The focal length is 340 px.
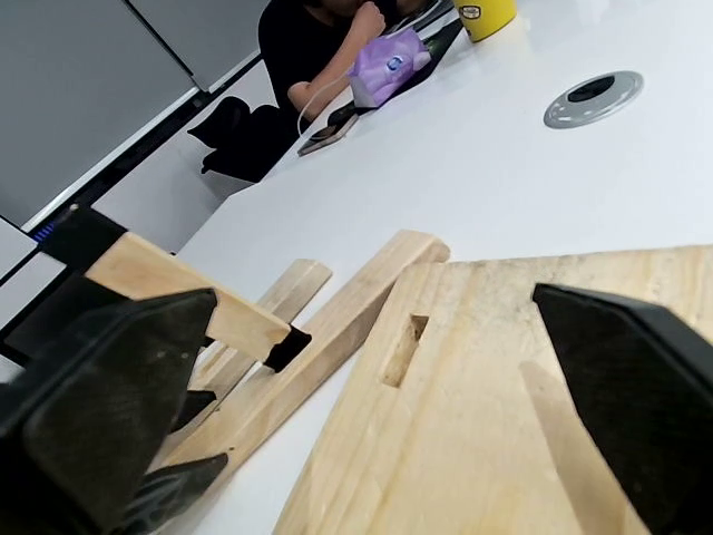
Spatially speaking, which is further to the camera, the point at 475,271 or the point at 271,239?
the point at 271,239

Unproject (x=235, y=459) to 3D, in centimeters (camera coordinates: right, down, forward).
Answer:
(-7.3, 10.2, 19.6)

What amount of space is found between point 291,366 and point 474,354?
115 millimetres

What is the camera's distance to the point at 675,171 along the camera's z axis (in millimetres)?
163

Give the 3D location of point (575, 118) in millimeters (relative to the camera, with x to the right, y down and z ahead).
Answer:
(148, -114, 233)

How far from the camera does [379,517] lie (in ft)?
0.373

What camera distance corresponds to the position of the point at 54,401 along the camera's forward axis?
4.8 cm

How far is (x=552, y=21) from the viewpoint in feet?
1.247

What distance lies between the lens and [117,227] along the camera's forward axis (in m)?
0.159

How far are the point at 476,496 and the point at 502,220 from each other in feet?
0.524

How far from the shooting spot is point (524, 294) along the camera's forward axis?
137mm

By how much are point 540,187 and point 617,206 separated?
0.163ft

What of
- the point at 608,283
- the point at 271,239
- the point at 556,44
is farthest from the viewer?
the point at 271,239

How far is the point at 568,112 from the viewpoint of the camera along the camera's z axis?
0.243m

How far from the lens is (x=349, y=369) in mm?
201

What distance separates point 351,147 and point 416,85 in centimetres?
14.8

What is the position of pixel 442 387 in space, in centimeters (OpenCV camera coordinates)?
(3.2, 4.0, 13.1)

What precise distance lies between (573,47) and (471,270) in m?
0.296

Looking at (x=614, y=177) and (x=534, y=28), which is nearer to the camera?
(x=614, y=177)

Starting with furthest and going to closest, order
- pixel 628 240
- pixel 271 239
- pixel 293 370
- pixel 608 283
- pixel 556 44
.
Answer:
pixel 271 239 > pixel 556 44 > pixel 293 370 > pixel 628 240 > pixel 608 283

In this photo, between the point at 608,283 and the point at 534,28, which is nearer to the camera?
the point at 608,283

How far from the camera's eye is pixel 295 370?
0.200 meters

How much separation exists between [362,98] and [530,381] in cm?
58.2
